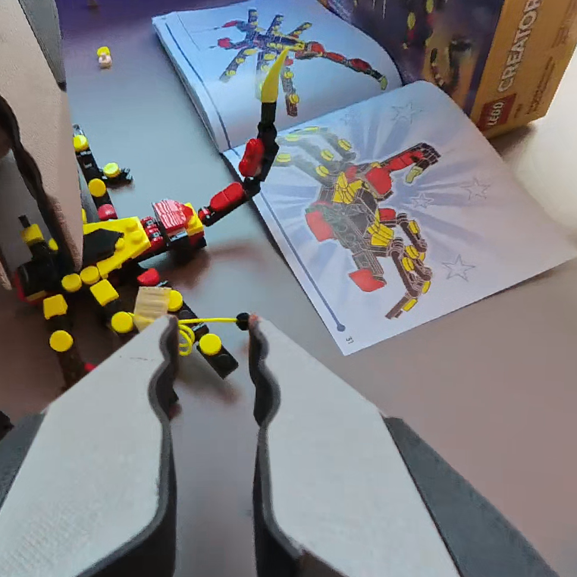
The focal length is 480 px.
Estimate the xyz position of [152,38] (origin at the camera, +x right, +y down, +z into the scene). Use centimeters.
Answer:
(-9.3, -15.9, 33.5)

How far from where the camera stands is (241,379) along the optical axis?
7.24 inches

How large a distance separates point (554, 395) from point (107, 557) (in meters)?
0.170

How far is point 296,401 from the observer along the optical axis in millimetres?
98

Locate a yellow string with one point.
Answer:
(201, 321)

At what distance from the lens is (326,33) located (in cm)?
31.0

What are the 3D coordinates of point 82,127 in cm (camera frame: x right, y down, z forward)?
(-12.2, -9.1, 28.2)

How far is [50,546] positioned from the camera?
0.060 meters

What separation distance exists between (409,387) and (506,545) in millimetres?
113

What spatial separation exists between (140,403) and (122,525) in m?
0.030

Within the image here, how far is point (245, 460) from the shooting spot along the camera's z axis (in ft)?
0.537

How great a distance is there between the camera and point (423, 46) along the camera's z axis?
0.855 ft

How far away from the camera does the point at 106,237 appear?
7.83 inches

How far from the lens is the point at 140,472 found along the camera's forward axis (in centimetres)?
7.5
